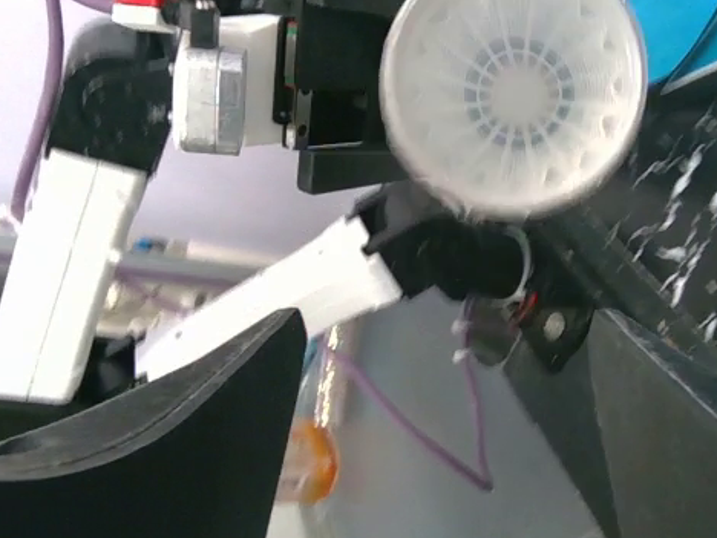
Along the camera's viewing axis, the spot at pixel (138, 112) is 38.0 cm out.
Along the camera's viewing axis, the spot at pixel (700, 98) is 40.6 cm out.
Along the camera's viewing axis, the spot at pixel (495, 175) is 16.4 cm out.
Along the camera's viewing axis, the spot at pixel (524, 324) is 54.1 cm out.
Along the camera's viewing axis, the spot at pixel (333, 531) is 84.8 cm out.
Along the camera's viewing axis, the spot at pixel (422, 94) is 16.4 cm out.
